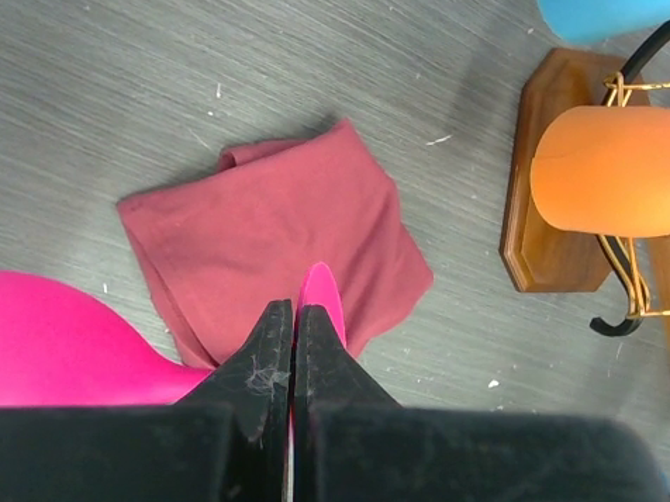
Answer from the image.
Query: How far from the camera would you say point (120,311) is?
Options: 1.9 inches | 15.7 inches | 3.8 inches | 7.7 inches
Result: 15.7 inches
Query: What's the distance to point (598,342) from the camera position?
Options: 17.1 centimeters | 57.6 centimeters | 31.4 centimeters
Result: 57.6 centimeters
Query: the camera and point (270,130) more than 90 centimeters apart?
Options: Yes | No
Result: No
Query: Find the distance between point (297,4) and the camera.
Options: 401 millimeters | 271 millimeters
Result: 401 millimeters
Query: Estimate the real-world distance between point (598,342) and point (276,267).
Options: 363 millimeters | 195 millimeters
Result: 363 millimeters
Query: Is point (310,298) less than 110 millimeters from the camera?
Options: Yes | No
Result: No
